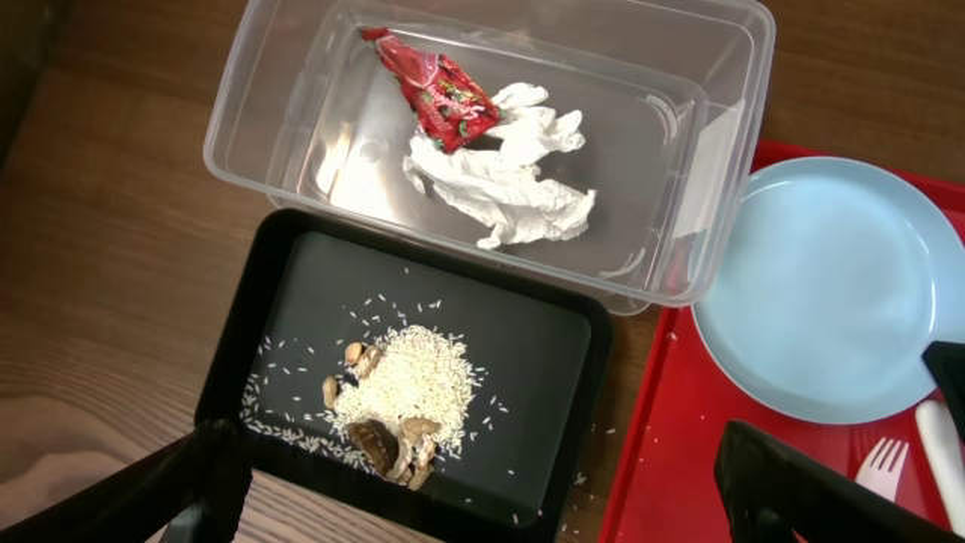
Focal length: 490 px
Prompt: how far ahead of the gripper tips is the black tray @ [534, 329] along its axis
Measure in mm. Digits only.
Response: 245

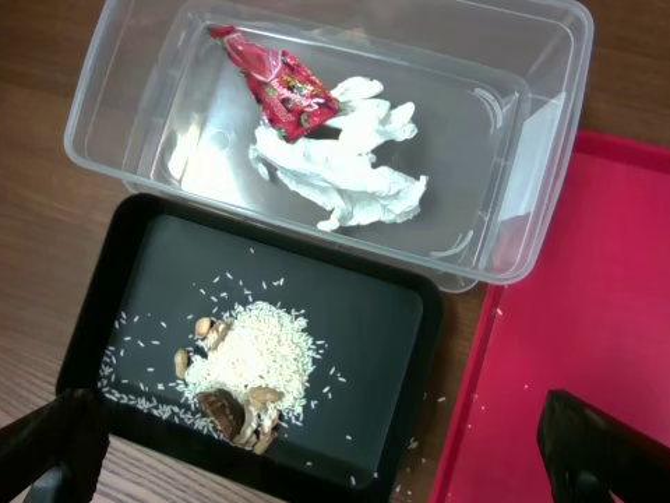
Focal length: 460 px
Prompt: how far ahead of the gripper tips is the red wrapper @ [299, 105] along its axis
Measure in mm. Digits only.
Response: 306

